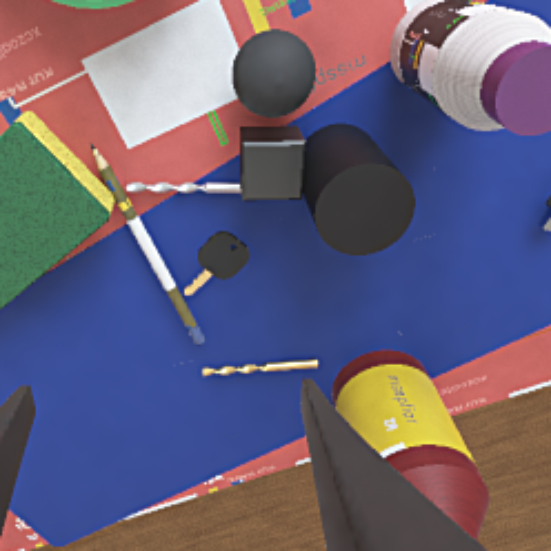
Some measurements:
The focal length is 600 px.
### At what distance from the camera does the pen @ (147, 245) appear? Roughly is fine. Use a full sentence.
In camera coordinates, the pen @ (147, 245) has a depth of 335 mm.

### Is the key @ (218, 258) less than 200 mm away from where the picture was taken? (Y/N)
N

### how far away is pixel (72, 423) from the cube @ (272, 163)
Roughly is fine. Use a full sentence.
The cube @ (272, 163) and pixel (72, 423) are 237 mm apart.

### What's the z-distance of the cube @ (272, 163) from the camera? Roughly is fine. Use a full sentence.
The estimated depth of the cube @ (272, 163) from the camera is 296 mm.

### How far away does pixel (138, 363) sit from the point where this was shot? Roughly is fine. Use a full sentence.
The range from the camera to pixel (138, 363) is 383 mm.

### Can you tell how far the bottle @ (487, 65) is from the camera? Roughly is fine. Use a full sentence.
By my estimate, the bottle @ (487, 65) is 226 mm from the camera.

### Find the distance between the sponge @ (7, 218) and the camera. Roughly is fine. Use a full sentence.
The sponge @ (7, 218) is at a depth of 296 mm.

### Compute the norm of the vector from the cylinder @ (354, 192) to the pen @ (147, 245). Roughly is fine. Use a full sentence.
The direct distance between the cylinder @ (354, 192) and the pen @ (147, 245) works out to 127 mm.

